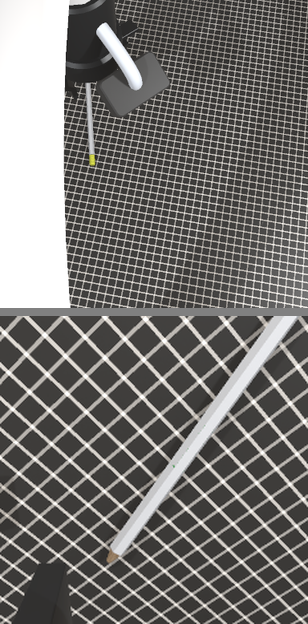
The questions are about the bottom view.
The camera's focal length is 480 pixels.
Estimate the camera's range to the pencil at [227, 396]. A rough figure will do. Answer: Estimated at 18 cm.
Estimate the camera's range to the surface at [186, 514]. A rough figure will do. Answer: Estimated at 21 cm.
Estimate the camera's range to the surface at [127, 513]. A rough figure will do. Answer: Estimated at 21 cm.
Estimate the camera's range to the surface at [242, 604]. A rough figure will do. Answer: Estimated at 24 cm.
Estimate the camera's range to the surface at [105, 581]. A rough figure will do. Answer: Estimated at 23 cm.
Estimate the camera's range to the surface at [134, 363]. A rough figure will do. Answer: Estimated at 18 cm.
